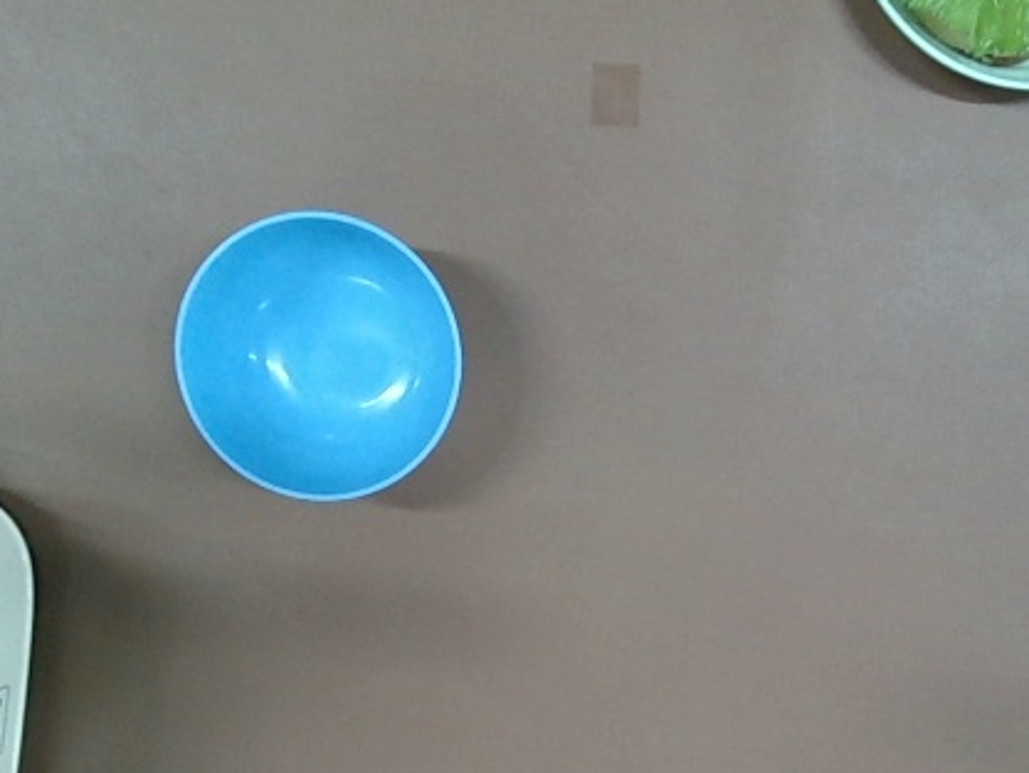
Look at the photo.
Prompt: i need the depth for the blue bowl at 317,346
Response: 48.8 cm or so.

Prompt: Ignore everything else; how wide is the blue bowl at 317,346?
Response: Something like 13.2 cm.

